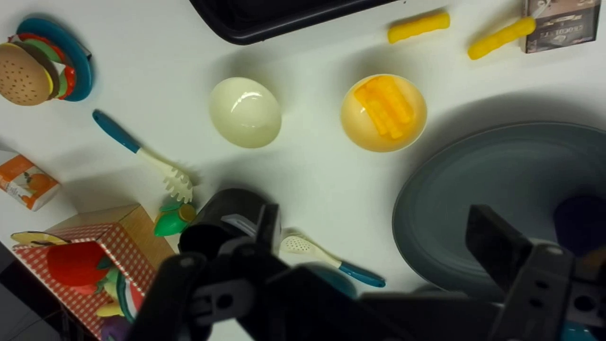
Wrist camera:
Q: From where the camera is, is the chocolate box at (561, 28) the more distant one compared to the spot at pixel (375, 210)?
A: Nope
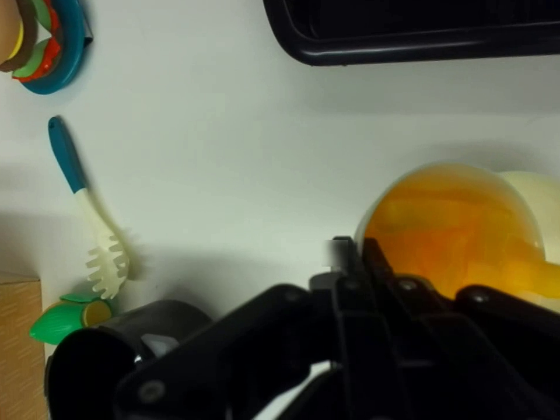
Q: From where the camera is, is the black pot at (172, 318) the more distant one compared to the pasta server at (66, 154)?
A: Nope
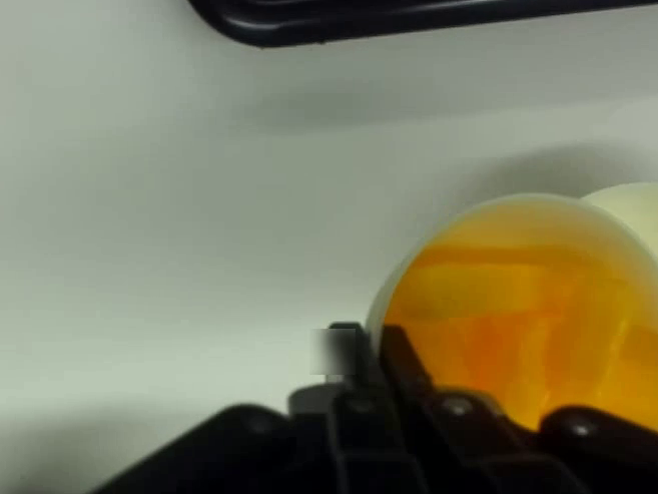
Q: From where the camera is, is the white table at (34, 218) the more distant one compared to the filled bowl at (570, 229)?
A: Yep
